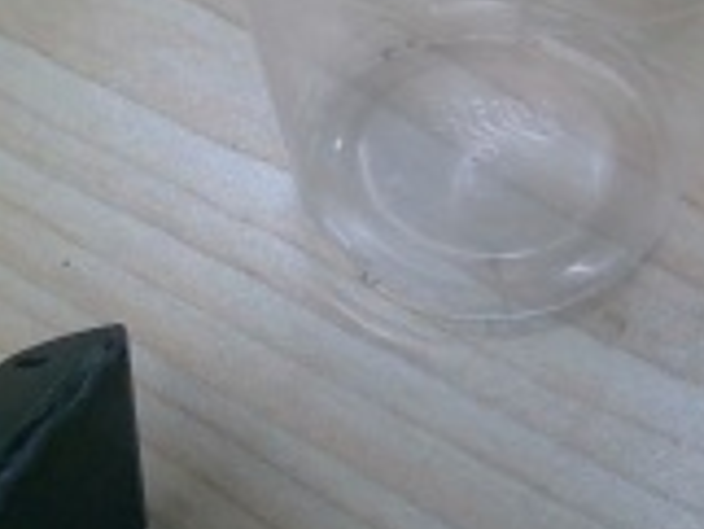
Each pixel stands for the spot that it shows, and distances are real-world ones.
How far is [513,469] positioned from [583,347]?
0.057 feet

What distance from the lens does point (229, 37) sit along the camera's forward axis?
0.14 meters

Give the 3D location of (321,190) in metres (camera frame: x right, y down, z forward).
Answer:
(-0.003, -0.009, 0.115)

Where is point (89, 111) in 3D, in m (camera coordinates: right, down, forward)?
(-0.035, -0.021, 0.133)

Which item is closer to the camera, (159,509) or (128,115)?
(159,509)

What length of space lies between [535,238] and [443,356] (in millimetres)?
17

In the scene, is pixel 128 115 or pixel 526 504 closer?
pixel 526 504

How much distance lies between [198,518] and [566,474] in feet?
0.13

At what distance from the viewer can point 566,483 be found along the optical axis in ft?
0.33

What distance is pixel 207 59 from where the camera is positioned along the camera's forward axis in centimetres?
13.7

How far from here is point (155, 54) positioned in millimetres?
138

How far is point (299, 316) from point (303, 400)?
0.01 meters

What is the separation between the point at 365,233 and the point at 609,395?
3.4 cm

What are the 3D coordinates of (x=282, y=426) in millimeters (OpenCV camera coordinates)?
(-8, 18, 107)

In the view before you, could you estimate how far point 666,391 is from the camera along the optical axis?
0.348ft

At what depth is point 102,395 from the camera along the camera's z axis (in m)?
0.08

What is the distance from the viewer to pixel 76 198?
0.12m

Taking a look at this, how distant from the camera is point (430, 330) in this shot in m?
0.11

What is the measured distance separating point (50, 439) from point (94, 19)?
0.284 feet

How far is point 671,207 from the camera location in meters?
0.11

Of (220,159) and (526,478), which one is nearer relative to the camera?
(526,478)
